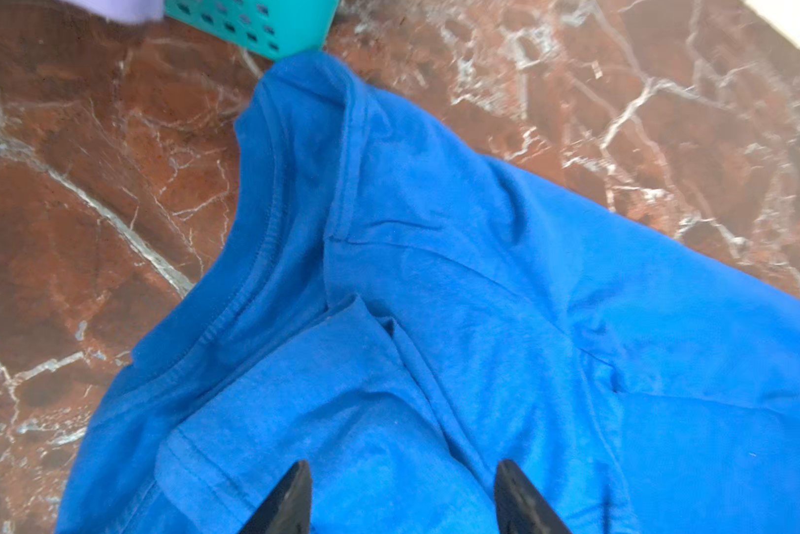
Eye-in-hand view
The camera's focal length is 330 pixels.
1. gripper pushed 2.4 inches where it points... still short of the blue cloth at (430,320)? Answer in JSON.
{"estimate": true}
2. Tell me the sideways offset of the marble relative to the end effector. Answer in inches. Answer in JSON. Count right as positive.
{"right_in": 8.1}
3. How far should I advance the hand so its fingertips are level with the marble in inches? Answer in JSON.
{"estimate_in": 9.3}
4. Please estimate how far the teal plastic basket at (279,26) lies ahead of the gripper tips along its pointing axis. Answer in inches. Answer in JSON.
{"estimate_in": 4.9}
5. Quick one: in the hand's frame, is the teal plastic basket up or down from the tool line, and how far in inches? Answer in JSON. Positive means down.
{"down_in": -4.8}
6. how much left or right till im lined up with the blue cloth
Answer in inches. Answer in JSON. Positive means right.
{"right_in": 0.7}
7. Is the teal plastic basket on the left or right of the gripper as seen in the photo? Answer in JSON.
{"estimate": "left"}
